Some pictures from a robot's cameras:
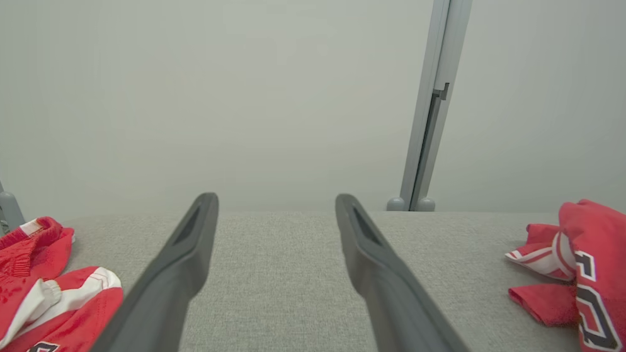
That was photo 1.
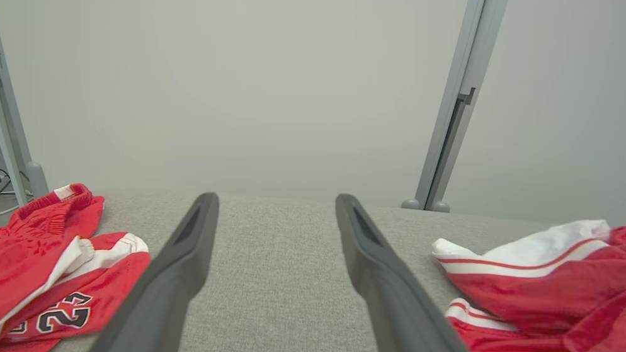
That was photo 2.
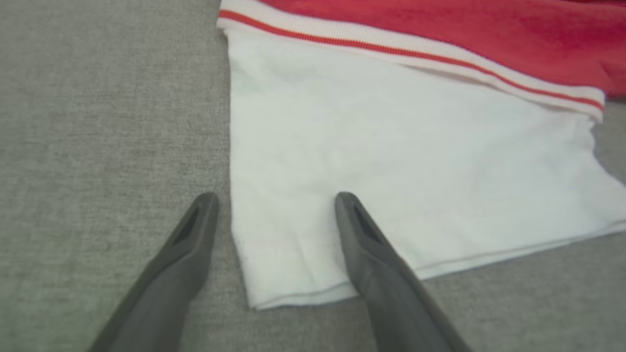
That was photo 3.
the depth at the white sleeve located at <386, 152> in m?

Approx. 0.112 meters.

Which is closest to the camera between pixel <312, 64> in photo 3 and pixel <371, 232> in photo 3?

Pixel <371, 232> in photo 3.

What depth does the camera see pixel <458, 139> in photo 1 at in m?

Approx. 0.692 meters.

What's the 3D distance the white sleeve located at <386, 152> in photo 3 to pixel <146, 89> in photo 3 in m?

Approx. 0.095 meters.

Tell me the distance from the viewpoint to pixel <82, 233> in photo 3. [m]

Approx. 0.086 meters.

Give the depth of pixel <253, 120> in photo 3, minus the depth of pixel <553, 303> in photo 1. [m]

-0.145 meters.

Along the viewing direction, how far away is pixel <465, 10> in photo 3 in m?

Approx. 0.143 meters.

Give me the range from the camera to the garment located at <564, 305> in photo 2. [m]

Approx. 0.234 meters.

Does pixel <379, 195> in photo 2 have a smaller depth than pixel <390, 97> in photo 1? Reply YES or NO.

NO.

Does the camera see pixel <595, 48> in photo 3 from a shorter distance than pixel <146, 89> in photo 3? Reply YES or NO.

NO.

